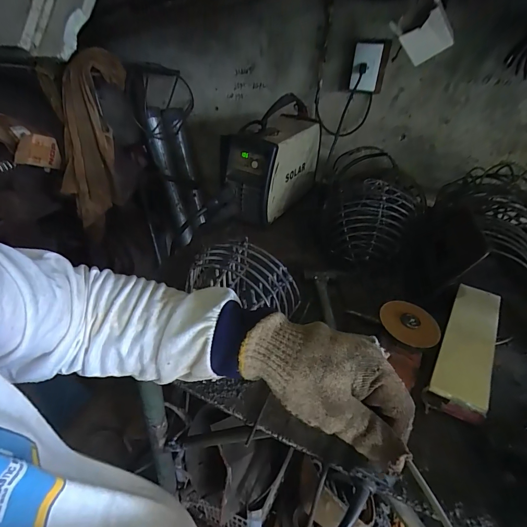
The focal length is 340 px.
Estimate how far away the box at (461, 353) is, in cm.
58.4
